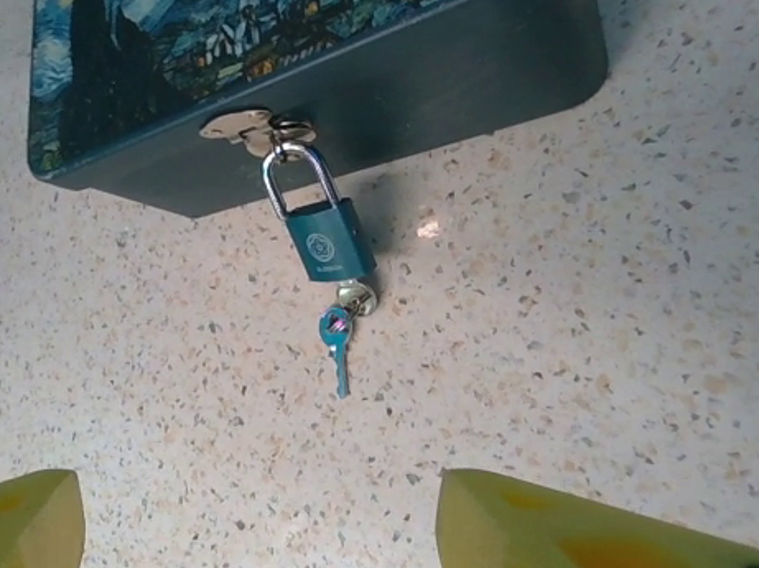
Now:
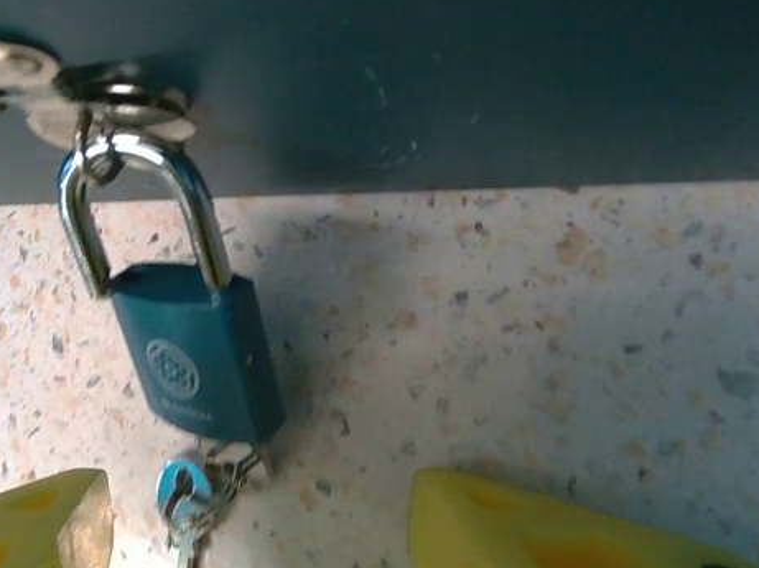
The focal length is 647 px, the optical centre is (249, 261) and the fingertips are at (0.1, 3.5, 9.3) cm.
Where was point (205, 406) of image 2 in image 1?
[338, 262]
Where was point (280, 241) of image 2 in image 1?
[361, 192]
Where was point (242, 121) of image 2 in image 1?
[333, 129]
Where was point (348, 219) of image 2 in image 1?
[393, 173]
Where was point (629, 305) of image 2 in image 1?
[523, 177]
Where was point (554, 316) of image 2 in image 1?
[493, 191]
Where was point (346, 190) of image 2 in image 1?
[389, 159]
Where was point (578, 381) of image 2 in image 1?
[507, 216]
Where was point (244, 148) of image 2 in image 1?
[336, 142]
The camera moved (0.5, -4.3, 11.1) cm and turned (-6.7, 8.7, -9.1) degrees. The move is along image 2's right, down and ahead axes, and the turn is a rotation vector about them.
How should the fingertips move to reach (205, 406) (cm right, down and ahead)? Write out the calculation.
In image 1: (338, 262)
Lens distortion: small
With the camera's turn undone = (338, 262) rotated by (6.7, -8.7, 9.1) degrees = (244, 193)
Shift in y = 193 − 406 = -213 px
Pixels from centre = 193 − 261 = -68 px
Depth = (focal length × move down − pixels from centre × move ahead) / shift = (647 × (-4.3) − (-68) × 11.1) / (-213) = (-2782.1 − (-754.8)) / (-213) = -2027.3 / (-213) = 9.5 cm
Right of the camera = (x − centre x) × depth / focal length = (205 − 249) × 9.5 / 647 = -0.6 cm
Down from the camera = (y − centre y) × depth / focal length = (406 − 261) × 9.5 / 647 = 2.1 cm
Offset = (right, down, depth) − fingertips = (-0.6, 2.1, 9.5) − (0.1, 3.5, 9.3) = (-0.7, -1.4, 0.2) cm
Between the fingers? maybe
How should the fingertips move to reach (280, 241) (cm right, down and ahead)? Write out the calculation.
In image 1: (361, 192)
Lens distortion: small
With the camera's turn undone = (361, 192) rotated by (6.7, -8.7, 9.1) degrees = (279, 127)
Shift in y = 127 − 241 = -114 px
Pixels from centre = 127 − 261 = -134 px
Depth = (focal length × move down − pixels from centre × move ahead) / shift = (647 × (-4.3) − (-134) × 11.1) / (-114) = (-2782.1 − (-1487.4)) / (-114) = -1294.7 / (-114) = 11.4 cm
Right of the camera = (x − centre x) × depth / focal length = (280 − 249) × 11.4 / 647 = 0.5 cm
Down from the camera = (y − centre y) × depth / focal length = (241 − 261) × 11.4 / 647 = -0.4 cm
Offset = (right, down, depth) − fingertips = (0.5, -0.4, 11.4) − (0.1, 3.5, 9.3) = (0.4, -3.9, 2.1) cm
Between the fingers? no
